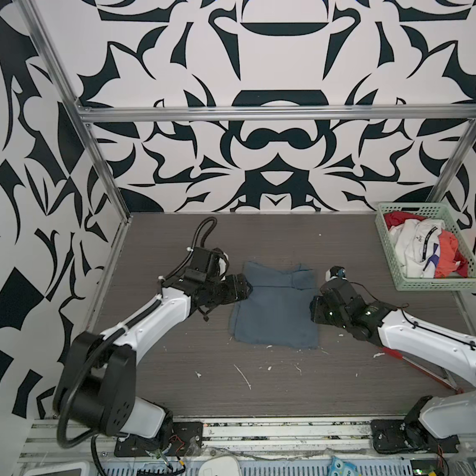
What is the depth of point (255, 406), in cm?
80.4
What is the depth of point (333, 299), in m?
0.69
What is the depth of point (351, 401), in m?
0.81
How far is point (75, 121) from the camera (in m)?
0.96
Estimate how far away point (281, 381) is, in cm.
84.6
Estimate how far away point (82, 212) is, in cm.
100.7
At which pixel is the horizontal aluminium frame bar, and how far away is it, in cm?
(87, 113), 94.6 cm
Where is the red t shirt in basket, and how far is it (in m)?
(451, 262), 0.999 m
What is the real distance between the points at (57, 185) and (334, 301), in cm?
80.5
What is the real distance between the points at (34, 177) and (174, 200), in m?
0.50
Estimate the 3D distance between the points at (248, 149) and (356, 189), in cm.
43.8
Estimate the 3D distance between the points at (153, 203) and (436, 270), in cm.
102.9
